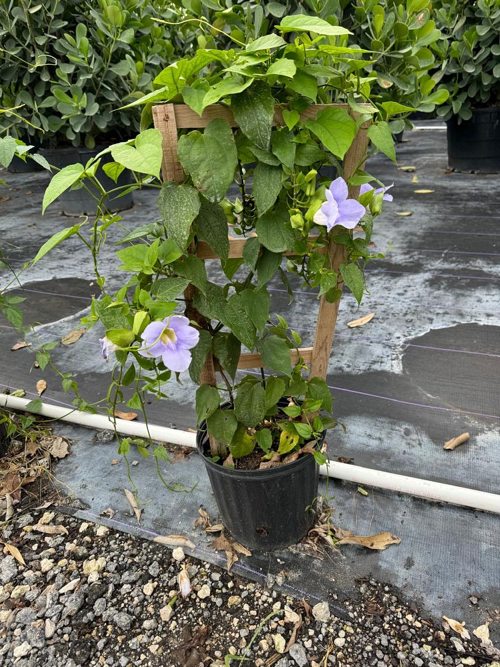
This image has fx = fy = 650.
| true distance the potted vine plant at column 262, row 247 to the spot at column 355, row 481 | 0.81 m |
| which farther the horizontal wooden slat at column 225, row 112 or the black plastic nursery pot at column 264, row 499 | the black plastic nursery pot |
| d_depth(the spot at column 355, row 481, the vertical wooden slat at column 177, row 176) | 0.58 m |
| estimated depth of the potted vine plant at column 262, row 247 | 1.33 m |
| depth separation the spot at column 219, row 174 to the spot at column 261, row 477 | 0.36 m |
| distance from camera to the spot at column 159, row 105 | 1.18 m |
